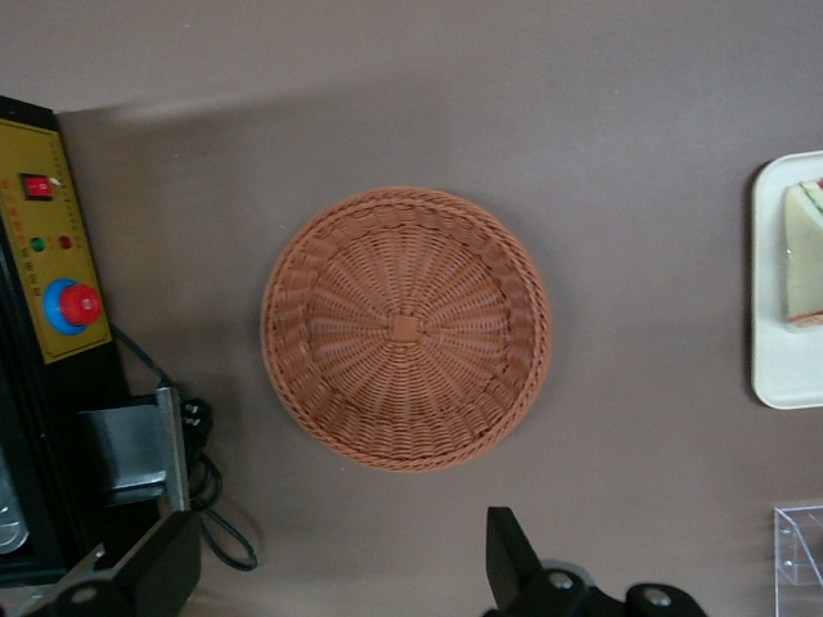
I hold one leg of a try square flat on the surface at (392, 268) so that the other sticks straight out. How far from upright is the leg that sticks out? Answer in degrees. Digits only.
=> 2
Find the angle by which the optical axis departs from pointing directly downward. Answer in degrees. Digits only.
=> 11
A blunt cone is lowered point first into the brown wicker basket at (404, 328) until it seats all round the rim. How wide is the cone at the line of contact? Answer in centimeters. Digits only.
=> 27.2
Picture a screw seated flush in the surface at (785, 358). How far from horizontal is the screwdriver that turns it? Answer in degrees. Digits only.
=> 90
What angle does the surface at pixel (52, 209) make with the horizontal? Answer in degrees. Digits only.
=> 86
